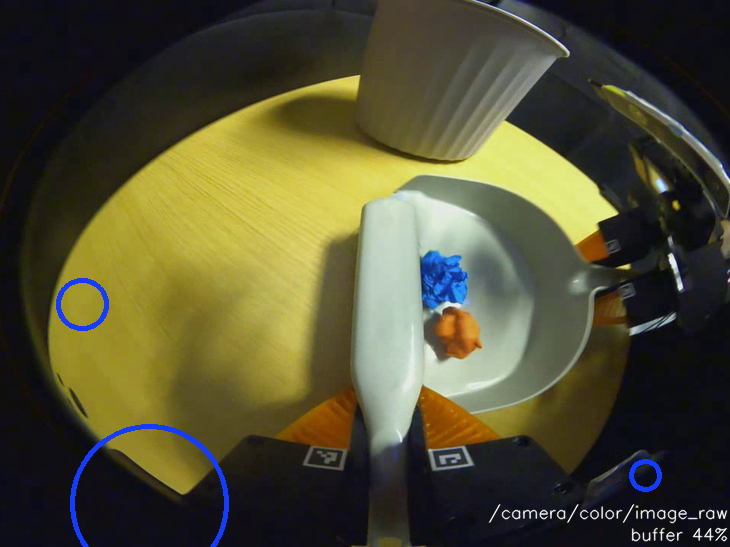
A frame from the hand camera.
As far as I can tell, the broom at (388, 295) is 12.3 centimetres from the camera.
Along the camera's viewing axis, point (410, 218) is 14.9 centimetres out.
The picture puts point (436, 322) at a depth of 18.4 centimetres.
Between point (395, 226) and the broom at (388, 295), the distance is 5.1 centimetres.
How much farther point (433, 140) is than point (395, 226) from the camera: 8.3 centimetres.
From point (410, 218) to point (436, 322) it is 9.6 centimetres.
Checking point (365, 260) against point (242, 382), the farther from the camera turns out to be point (242, 382).
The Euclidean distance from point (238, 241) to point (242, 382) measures 13.8 centimetres.
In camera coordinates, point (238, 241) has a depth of 20.1 centimetres.
